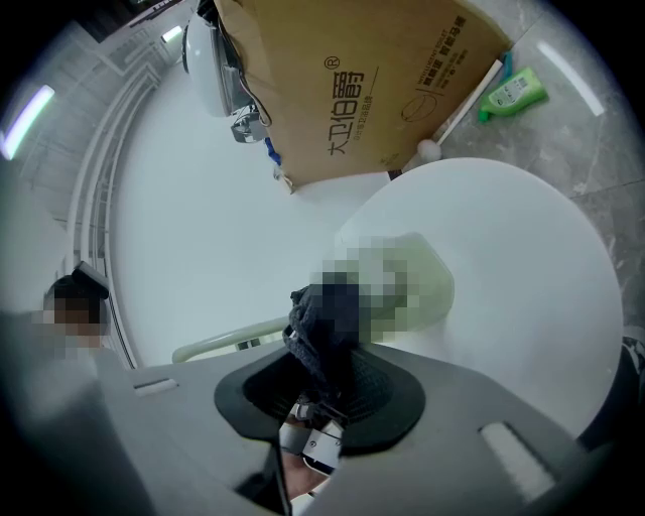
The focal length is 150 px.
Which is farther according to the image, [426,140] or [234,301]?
[234,301]

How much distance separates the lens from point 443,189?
0.09 meters

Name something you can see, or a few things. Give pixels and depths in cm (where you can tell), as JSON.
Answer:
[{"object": "cardboard box", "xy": [373, 82]}, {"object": "dark blue cloth", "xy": [323, 338], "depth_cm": 8.6}, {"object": "handle", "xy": [227, 338]}, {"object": "green bottle", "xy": [514, 94]}, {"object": "white cover", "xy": [534, 303]}]

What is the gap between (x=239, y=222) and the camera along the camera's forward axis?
759 millimetres

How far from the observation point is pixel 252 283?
769mm

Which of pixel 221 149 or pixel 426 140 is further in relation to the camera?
pixel 221 149

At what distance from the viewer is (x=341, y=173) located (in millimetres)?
714

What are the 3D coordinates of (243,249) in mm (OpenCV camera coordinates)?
(-425, -77, 764)

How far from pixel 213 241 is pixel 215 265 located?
0.460 feet

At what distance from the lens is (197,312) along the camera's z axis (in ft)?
2.53

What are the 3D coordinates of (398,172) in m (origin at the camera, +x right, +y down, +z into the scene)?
(0.446, -0.531, 0.756)

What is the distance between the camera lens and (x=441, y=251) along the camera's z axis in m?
0.11

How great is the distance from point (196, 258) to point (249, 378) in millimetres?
1021

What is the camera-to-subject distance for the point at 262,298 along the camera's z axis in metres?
0.77

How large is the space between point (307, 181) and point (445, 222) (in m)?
0.76

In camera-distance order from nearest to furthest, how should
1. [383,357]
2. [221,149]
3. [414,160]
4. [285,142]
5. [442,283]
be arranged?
[383,357] < [442,283] < [285,142] < [414,160] < [221,149]

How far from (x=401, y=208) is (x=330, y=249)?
0.61 m

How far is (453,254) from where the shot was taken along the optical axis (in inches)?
3.95
